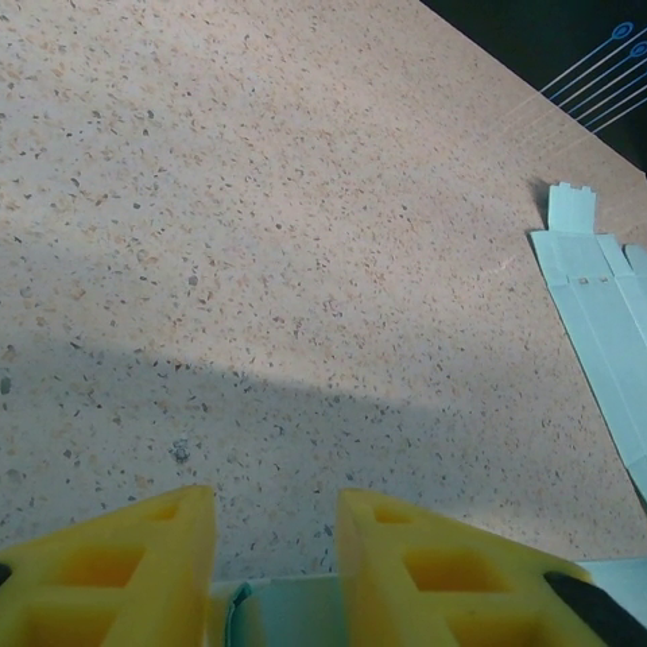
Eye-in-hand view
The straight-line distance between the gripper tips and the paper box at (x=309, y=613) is 0.016 m.
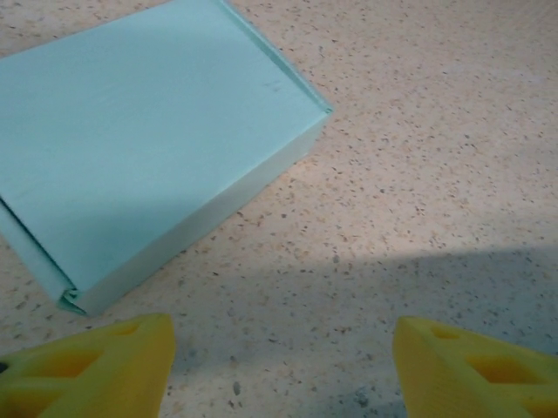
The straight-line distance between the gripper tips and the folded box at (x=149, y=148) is 0.096 m.
